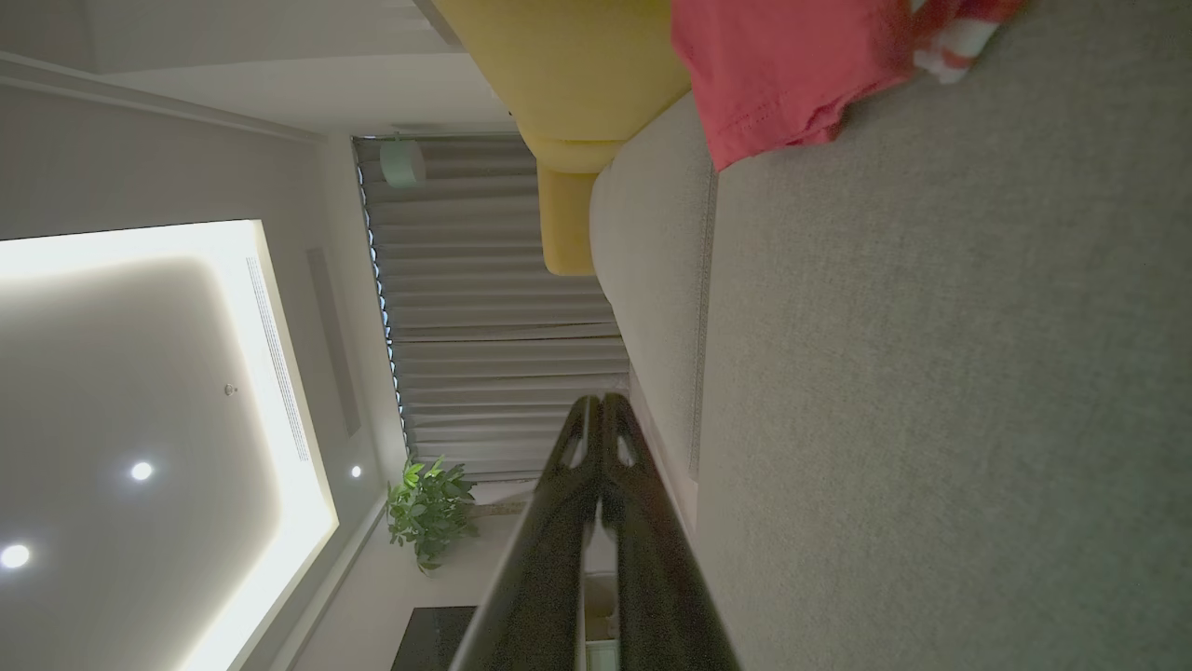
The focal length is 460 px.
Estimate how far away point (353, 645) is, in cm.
274.2
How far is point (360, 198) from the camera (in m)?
3.41
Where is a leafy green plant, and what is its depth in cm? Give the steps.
Position in the image: (428, 504)
Opposite edges: (391, 542), (466, 479)
Size in the image = √((466 − 391)² + (542 − 479)²) = 98 px
Actual size ≈ 72.6 cm
Depth = focal length × actual size / size in the image = 460 × 72.6 / 98 = 340.8 cm
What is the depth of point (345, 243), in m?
3.50
